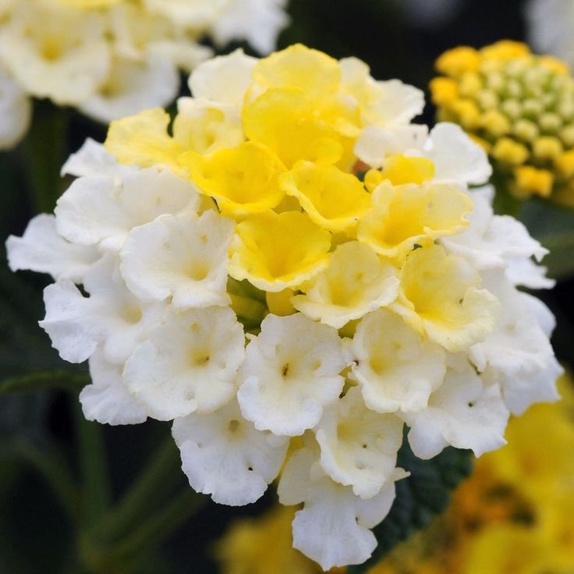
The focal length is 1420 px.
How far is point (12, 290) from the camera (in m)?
0.15
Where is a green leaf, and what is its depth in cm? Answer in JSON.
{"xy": [417, 497], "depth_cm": 12.3}
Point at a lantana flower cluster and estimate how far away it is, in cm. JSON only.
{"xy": [296, 287], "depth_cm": 10.8}
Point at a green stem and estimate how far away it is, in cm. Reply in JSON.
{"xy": [92, 469], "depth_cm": 15.8}
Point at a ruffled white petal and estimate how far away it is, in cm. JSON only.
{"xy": [120, 205], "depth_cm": 11.5}
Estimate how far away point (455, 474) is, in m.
0.12
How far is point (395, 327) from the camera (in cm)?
10.9
